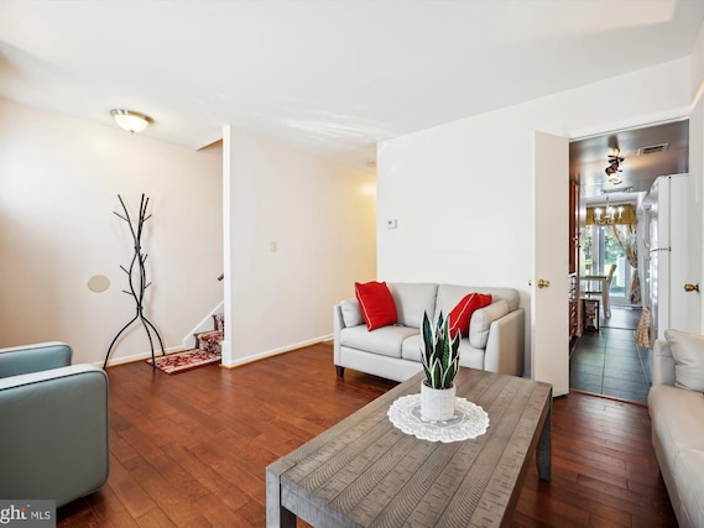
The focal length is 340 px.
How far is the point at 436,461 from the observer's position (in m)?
1.07

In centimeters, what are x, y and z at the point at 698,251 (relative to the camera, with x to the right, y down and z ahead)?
(200, -7, 185)

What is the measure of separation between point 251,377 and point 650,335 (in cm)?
459

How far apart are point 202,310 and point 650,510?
4301 millimetres

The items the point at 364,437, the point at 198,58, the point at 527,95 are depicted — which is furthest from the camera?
the point at 527,95

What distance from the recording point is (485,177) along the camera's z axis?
3049 mm

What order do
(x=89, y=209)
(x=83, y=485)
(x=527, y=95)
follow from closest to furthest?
1. (x=83, y=485)
2. (x=527, y=95)
3. (x=89, y=209)

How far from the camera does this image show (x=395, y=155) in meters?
3.72

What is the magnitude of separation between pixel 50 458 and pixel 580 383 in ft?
11.5

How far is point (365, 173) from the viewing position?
5.10m

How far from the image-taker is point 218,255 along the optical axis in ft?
14.6

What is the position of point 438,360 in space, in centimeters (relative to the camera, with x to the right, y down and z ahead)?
(33, 36, 126)

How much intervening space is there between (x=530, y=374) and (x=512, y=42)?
2443 mm

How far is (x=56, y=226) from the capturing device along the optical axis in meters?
3.21

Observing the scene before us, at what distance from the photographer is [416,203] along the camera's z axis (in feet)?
11.7

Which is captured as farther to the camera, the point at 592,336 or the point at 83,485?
the point at 592,336

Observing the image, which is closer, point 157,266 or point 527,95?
point 527,95

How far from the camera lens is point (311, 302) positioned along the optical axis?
4.32 meters

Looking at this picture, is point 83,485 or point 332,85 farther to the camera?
point 332,85

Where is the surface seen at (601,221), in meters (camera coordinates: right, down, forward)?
(5.32, -0.90, 6.91)

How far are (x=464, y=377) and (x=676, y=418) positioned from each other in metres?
0.84

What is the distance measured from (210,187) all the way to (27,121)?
1.70m

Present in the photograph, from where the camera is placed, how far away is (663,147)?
3.32 meters
